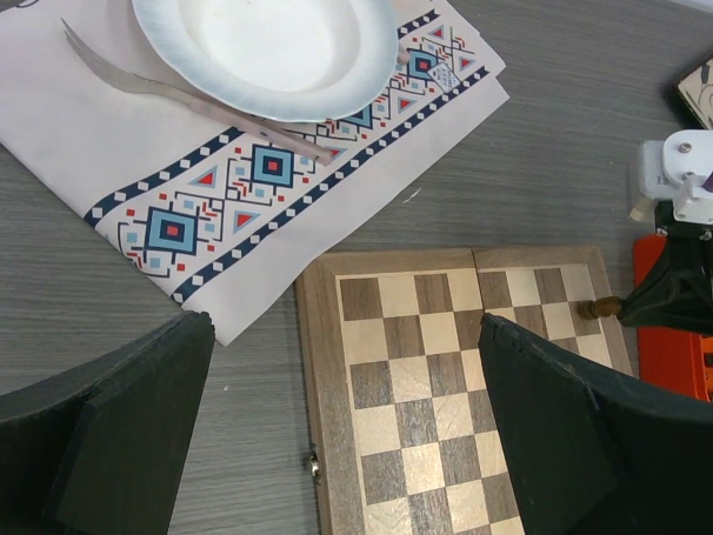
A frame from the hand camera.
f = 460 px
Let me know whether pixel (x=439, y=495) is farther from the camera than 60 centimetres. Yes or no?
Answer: no
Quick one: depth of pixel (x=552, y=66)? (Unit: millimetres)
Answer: approx. 510 millimetres
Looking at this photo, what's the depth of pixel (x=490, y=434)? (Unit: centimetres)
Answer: approx. 34.1 centimetres
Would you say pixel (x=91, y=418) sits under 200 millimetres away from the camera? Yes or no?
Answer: yes
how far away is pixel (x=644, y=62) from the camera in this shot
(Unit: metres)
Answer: approx. 0.570 metres
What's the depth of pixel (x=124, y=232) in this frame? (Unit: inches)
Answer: approx. 11.9 inches
